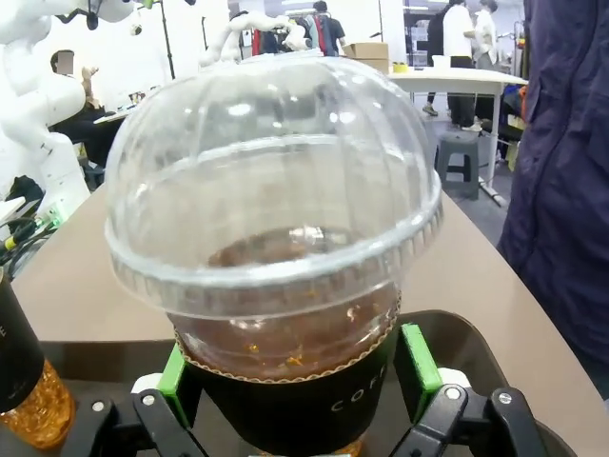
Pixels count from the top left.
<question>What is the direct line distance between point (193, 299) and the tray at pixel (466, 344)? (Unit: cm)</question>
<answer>18</answer>
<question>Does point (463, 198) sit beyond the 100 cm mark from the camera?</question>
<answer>Yes</answer>
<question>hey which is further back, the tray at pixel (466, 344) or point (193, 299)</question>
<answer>tray at pixel (466, 344)</answer>
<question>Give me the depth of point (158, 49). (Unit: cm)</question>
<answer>227</answer>
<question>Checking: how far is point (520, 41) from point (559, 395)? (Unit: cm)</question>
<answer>523</answer>
